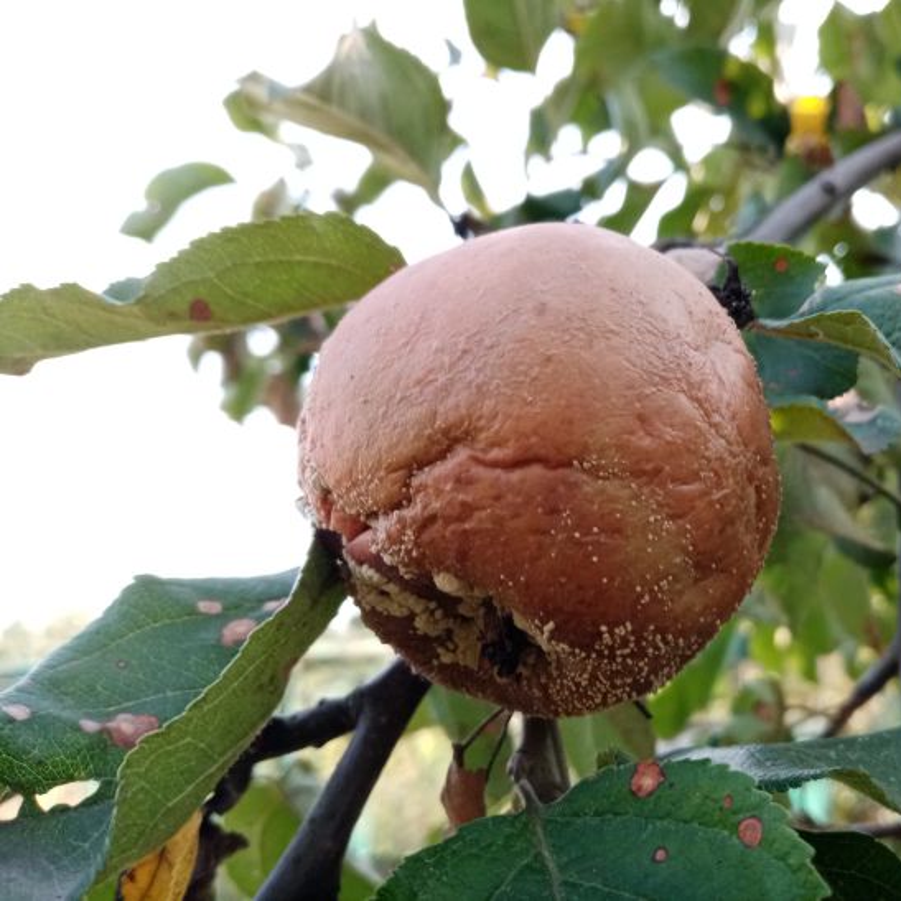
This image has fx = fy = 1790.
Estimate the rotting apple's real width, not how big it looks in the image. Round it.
Approximately 3 inches.
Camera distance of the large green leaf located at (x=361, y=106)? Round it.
Roughly 15 inches.
